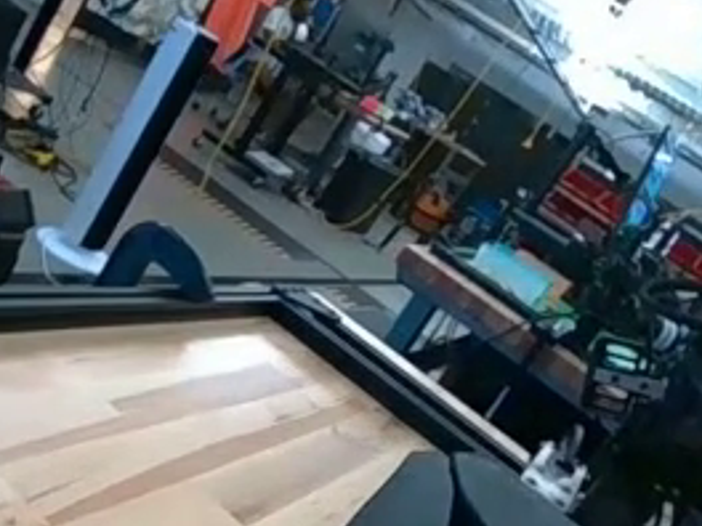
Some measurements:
Pixel <166, 256> is how far from the camera? Use m. Tell me briefly. Around 0.72 meters.
For this photo, is pixel <549, 344> or pixel <365, 104> closer to the camera? Tell me briefly. I'd say pixel <549, 344>.
Now find how far pixel <166, 256> is from pixel <291, 171>. Use m. Tell me briefly. About 4.78 meters apart.
Checking: how far is pixel <397, 365> from my camera right now? Use m. Tell me briefly. It's about 0.88 meters away.
what depth is pixel <291, 171> at
Use m. Tell me briefly. It's about 5.46 meters away.
